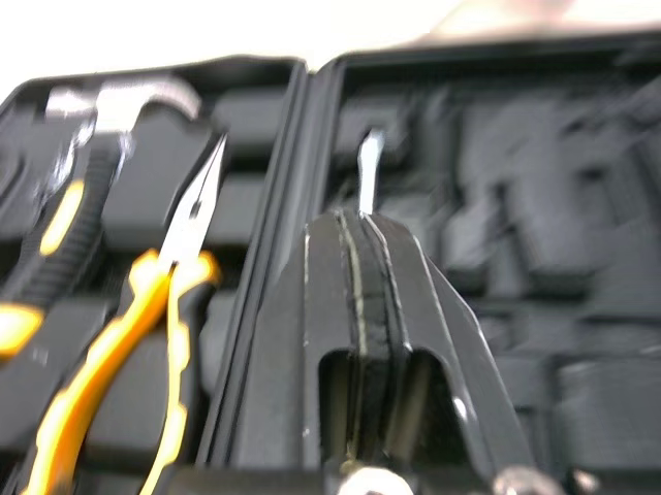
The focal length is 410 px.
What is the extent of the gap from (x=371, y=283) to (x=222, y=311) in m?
0.083

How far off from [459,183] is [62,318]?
15.5cm

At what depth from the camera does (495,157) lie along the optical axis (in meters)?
0.162

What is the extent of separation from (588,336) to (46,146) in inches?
9.39

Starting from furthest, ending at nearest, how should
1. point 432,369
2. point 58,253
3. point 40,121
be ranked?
1. point 40,121
2. point 58,253
3. point 432,369

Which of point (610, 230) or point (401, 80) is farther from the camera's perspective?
point (401, 80)

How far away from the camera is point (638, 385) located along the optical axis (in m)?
0.117

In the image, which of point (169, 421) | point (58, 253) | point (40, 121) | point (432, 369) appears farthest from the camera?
point (40, 121)

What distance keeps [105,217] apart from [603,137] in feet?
0.656

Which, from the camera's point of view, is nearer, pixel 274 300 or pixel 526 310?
pixel 274 300

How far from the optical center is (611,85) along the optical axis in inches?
6.79

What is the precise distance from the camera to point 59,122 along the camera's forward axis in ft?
0.658

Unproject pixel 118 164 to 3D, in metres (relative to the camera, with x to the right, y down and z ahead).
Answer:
(-0.093, -0.036, 0.178)

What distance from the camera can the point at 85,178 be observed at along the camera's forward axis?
0.171m

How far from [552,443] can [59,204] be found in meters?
0.198

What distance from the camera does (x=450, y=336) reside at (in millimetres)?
59

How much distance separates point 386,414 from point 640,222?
0.430ft

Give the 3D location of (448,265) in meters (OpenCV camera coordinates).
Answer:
(0.041, 0.006, 0.138)

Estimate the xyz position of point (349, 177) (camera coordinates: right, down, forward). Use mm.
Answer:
(8, -26, 155)

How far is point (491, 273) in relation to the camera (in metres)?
0.137

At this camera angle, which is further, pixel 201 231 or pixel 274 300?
pixel 201 231

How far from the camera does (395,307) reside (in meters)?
0.062

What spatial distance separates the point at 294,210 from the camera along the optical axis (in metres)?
0.159
